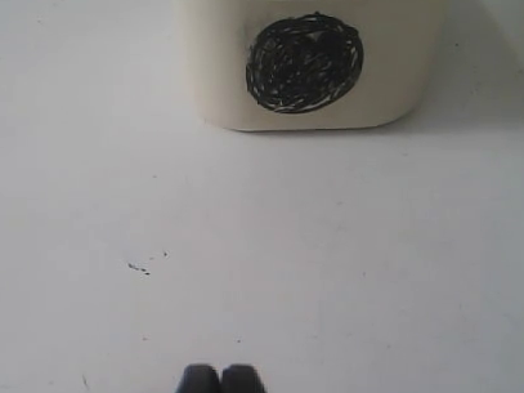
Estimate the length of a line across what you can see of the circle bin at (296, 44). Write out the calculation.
Actual span ≈ 14.2 cm
Edges: (183, 45), (434, 45)
Span in the image = 434 - 183 = 251 px
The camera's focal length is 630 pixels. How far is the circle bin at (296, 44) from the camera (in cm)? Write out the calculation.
Depth = focal length · actual span / span in the image = 630 · 14.2 / 251 = 35.6 cm
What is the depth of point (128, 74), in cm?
46.9
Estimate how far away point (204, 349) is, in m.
0.280
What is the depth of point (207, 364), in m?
0.273
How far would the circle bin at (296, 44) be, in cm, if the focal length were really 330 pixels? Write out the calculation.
Depth = focal length · actual span / span in the image = 330 · 14.2 / 251 = 18.7 cm
